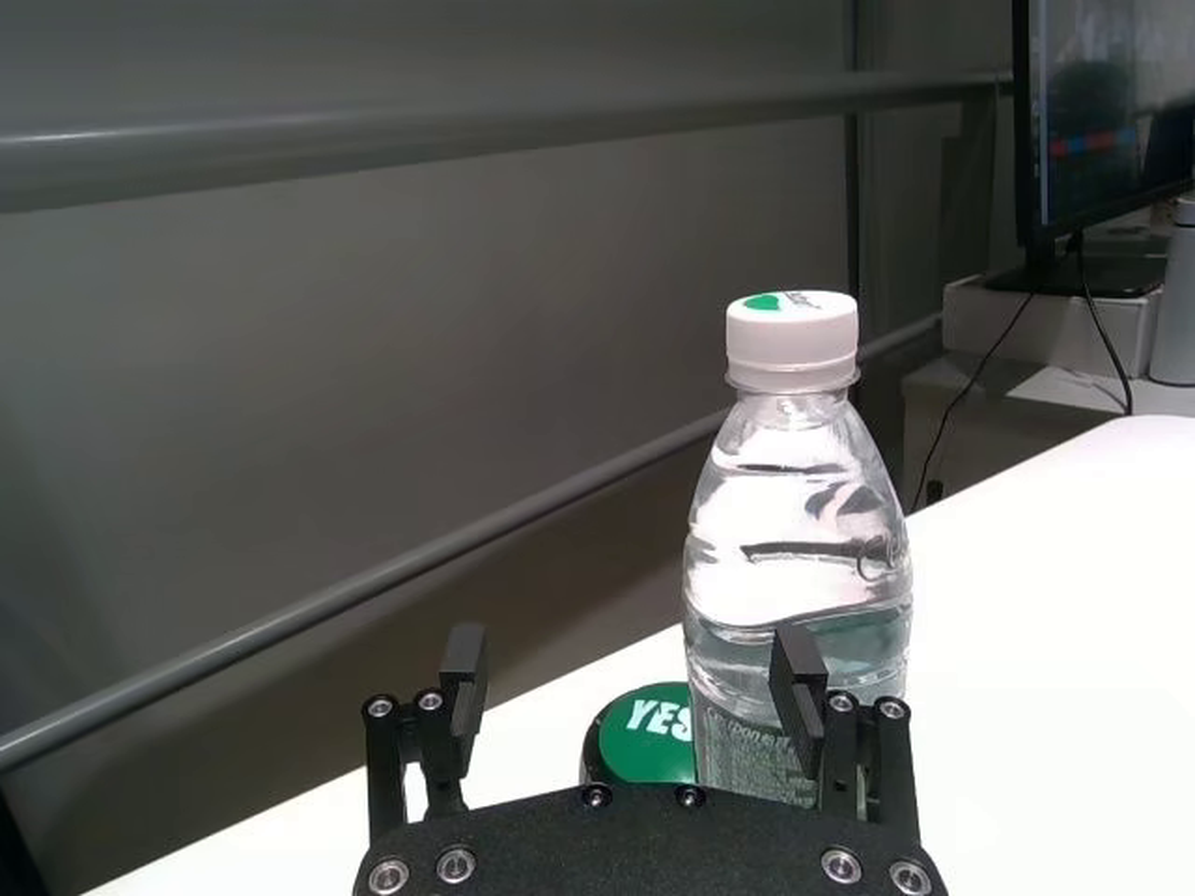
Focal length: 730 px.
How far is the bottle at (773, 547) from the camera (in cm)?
18.9
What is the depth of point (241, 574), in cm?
71.6
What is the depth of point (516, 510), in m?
0.693
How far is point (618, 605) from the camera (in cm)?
106.7
